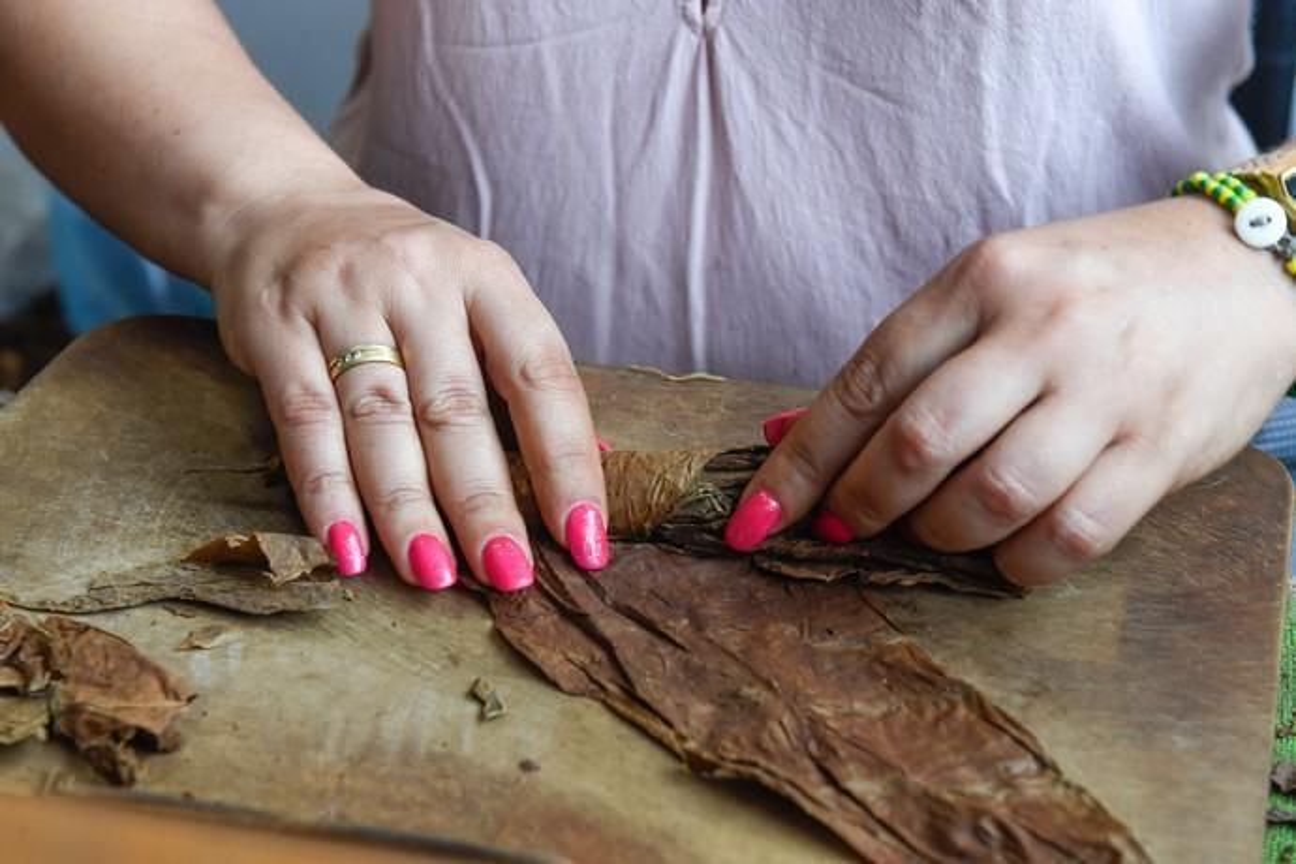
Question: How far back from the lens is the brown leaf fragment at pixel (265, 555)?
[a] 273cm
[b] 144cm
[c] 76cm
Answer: [c]

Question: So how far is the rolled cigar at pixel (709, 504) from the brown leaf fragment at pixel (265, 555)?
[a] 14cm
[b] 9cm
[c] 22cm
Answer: [a]

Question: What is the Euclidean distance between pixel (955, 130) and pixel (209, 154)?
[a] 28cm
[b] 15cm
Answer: [a]

